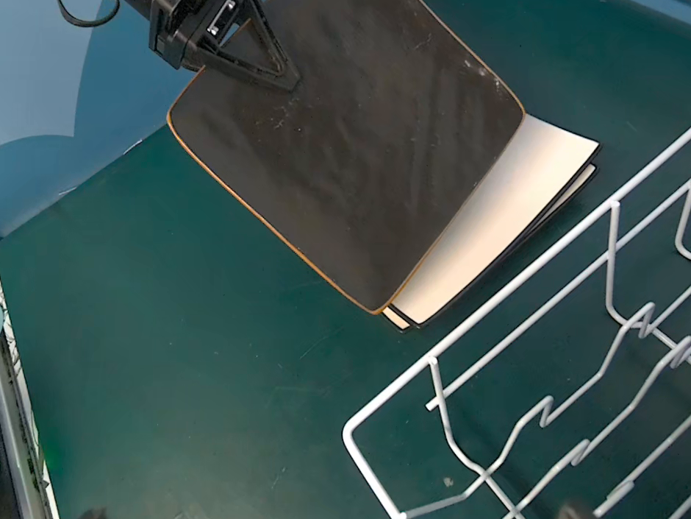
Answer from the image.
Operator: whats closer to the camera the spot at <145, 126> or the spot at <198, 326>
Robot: spot at <198, 326>
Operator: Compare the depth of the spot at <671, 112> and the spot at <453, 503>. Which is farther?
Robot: spot at <671, 112>
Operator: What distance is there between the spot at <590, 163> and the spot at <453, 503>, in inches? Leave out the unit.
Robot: 10.8
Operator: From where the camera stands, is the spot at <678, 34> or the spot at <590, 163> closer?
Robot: spot at <590, 163>
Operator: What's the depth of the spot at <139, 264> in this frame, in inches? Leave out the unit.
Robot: 19.9
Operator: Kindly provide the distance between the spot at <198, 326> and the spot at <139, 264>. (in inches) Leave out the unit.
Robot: 4.3
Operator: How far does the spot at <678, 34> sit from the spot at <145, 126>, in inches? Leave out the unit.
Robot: 24.6
